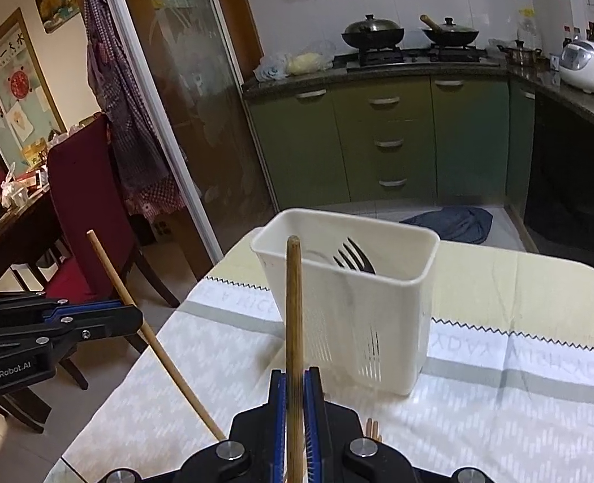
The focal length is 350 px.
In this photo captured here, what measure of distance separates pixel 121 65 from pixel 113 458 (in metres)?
1.200

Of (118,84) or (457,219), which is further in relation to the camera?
(457,219)

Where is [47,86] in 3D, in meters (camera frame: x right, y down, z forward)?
(-2.044, -1.415, 2.167)

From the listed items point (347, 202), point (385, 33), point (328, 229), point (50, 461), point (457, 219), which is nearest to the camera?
point (328, 229)

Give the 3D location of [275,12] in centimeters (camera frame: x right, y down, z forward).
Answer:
(-11.6, -140.8, 178.6)

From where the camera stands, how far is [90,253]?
102.4cm

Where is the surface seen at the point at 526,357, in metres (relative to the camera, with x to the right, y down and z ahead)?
(0.247, 0.112, 0.297)

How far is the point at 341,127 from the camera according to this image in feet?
5.383

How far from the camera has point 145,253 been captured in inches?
86.39

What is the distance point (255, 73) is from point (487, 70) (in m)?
1.176

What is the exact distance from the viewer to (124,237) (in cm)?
131.1

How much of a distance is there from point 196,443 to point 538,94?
153.0 cm

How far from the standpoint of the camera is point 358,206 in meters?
1.912

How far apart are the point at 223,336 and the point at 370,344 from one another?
221 millimetres

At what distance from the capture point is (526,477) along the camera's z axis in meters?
0.199

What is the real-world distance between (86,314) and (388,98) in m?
1.616

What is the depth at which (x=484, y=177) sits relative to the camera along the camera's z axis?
164.8 centimetres

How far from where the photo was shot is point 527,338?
315mm

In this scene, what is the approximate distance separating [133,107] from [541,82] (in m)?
1.542

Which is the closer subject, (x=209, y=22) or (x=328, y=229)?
(x=328, y=229)

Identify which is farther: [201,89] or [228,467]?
[201,89]

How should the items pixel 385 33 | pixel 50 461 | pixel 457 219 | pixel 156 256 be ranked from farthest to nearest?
1. pixel 156 256
2. pixel 457 219
3. pixel 385 33
4. pixel 50 461

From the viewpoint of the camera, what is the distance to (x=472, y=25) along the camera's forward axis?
159.0 cm
